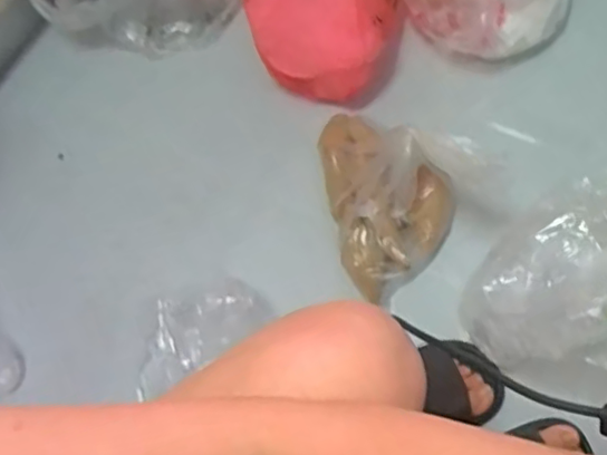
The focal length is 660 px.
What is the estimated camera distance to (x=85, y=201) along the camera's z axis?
3.518 ft

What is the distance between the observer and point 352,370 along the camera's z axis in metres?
0.354

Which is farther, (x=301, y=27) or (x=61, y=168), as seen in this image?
(x=61, y=168)

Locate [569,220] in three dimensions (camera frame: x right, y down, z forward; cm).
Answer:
(30.9, -0.8, 72.9)

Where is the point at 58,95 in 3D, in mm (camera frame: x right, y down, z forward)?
(-370, -206, 1078)

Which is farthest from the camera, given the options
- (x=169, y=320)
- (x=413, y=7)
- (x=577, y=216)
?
(x=413, y=7)

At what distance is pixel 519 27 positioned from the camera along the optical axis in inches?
36.34

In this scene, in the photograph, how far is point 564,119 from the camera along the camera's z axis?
1082mm

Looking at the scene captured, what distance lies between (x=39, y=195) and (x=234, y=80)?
34.2 cm

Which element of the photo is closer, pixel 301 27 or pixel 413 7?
pixel 301 27

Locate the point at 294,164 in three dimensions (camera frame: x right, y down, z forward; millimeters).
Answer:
(-12, -106, 1112)

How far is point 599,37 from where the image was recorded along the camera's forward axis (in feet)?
3.451

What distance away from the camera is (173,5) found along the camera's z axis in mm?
1033

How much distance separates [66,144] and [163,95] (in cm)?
16.1

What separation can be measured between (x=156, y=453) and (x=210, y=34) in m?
0.894

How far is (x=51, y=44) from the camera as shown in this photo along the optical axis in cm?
108.0

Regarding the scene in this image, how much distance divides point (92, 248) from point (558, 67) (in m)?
0.815

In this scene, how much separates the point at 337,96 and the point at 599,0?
19.64 inches

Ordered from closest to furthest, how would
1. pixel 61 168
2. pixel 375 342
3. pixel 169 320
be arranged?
pixel 375 342 < pixel 169 320 < pixel 61 168

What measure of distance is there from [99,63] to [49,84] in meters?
0.081

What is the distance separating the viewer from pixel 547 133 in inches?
42.99

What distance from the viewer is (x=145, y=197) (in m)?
1.096

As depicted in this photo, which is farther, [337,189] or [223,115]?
[223,115]
